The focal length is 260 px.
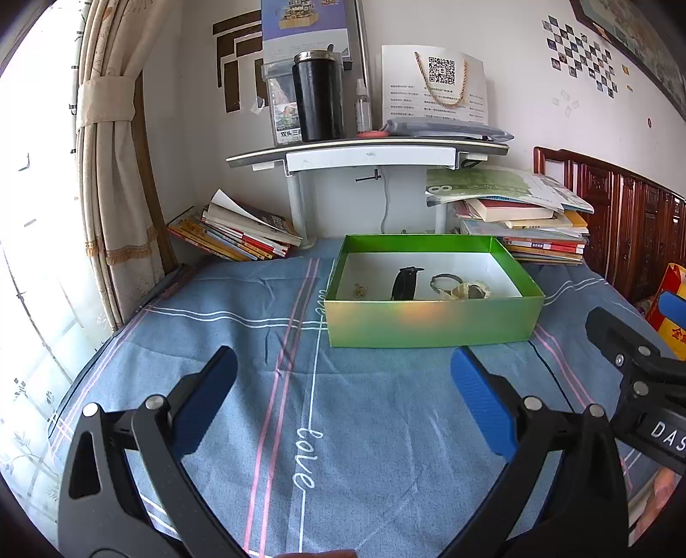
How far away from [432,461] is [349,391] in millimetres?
118

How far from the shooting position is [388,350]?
0.314m

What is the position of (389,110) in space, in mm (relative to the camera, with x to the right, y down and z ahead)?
(95, -322, 450)

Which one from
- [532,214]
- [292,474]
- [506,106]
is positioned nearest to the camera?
[292,474]

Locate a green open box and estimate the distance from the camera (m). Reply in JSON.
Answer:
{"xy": [429, 320], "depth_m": 0.284}

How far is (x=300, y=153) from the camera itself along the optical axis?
0.341 metres

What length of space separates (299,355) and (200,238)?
0.397 metres

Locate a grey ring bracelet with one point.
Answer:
(445, 281)

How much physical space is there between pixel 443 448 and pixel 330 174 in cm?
60.5

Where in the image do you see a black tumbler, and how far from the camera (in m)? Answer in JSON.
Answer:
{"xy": [318, 97], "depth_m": 0.339}

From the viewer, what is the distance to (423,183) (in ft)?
2.041

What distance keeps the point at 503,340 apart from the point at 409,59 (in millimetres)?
523

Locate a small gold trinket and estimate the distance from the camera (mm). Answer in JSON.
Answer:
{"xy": [359, 291], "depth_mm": 426}

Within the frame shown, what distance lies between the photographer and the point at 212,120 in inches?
21.74

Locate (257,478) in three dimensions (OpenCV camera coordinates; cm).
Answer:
(-7.6, 18.3, 17.3)

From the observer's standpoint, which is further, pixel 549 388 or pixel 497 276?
pixel 497 276

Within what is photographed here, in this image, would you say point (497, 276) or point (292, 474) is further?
point (497, 276)

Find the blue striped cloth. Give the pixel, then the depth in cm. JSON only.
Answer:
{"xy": [300, 408], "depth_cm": 24.7}

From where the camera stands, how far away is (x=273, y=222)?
0.604 m

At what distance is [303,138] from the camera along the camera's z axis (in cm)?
38.0

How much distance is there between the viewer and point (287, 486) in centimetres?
16.8

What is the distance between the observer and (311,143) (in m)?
0.348
